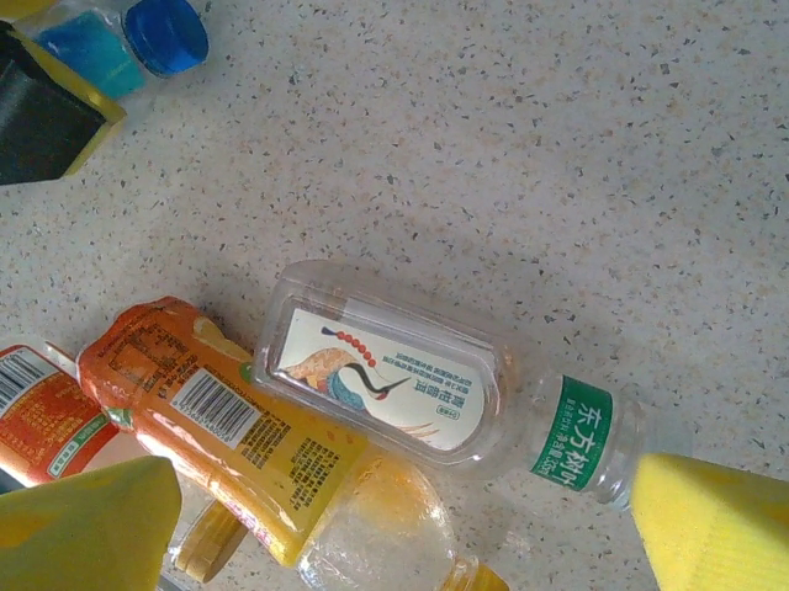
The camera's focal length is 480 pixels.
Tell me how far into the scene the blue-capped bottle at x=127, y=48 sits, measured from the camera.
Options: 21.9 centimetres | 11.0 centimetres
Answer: 21.9 centimetres
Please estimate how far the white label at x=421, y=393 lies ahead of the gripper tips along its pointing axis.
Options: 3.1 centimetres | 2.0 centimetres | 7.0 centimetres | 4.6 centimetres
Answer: 7.0 centimetres
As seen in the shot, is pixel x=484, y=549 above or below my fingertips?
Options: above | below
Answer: below
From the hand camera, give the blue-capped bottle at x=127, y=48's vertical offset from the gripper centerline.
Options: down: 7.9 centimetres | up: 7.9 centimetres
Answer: up: 7.9 centimetres
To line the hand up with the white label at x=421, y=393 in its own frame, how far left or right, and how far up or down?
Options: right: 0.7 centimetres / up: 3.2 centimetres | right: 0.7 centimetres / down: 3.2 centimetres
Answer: right: 0.7 centimetres / down: 3.2 centimetres
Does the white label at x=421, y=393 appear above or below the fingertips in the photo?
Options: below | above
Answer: above
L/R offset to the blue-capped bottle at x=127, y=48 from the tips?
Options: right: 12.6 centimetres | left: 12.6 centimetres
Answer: left: 12.6 centimetres
